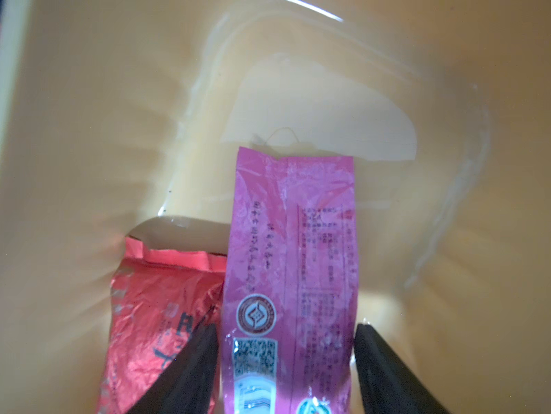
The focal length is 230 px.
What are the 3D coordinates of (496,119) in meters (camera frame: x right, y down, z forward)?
(0.092, -0.034, 0.092)

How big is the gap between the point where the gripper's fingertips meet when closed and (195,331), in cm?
4.0

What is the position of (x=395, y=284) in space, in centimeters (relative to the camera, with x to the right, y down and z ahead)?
(6.2, 3.7, 11.9)

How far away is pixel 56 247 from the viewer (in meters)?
0.09

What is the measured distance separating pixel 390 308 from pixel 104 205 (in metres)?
0.14

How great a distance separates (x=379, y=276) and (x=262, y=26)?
126 millimetres

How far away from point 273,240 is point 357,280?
3.7 cm

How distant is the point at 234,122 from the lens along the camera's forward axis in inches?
4.50

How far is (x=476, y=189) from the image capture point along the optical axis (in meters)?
0.10

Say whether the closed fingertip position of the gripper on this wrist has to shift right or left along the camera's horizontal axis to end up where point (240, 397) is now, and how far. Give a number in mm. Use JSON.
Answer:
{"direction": "left", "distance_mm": 18}

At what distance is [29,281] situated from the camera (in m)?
0.08

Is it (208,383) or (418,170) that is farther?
(418,170)

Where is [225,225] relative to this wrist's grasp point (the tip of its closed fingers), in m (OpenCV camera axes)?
(-0.031, -0.040, 0.028)

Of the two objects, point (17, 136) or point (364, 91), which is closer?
point (17, 136)

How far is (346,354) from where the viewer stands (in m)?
0.09

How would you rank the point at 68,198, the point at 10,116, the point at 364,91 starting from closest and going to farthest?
the point at 10,116 → the point at 68,198 → the point at 364,91

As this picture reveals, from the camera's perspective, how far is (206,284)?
110 mm

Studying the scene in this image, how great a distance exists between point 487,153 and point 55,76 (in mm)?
156

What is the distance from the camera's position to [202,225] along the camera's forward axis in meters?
0.12

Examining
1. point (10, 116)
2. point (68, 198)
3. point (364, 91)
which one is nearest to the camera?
point (10, 116)

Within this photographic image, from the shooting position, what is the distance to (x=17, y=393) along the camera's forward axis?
0.322ft

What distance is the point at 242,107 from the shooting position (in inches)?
4.44

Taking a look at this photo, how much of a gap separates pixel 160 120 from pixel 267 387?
0.378 feet

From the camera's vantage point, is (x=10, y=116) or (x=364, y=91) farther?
(x=364, y=91)

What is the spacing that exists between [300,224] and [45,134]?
0.279ft

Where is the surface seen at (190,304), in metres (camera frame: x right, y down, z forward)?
(-0.038, 0.041, 0.107)

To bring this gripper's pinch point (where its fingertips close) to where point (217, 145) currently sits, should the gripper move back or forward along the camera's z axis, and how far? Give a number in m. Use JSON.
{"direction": "forward", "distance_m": 0.021}
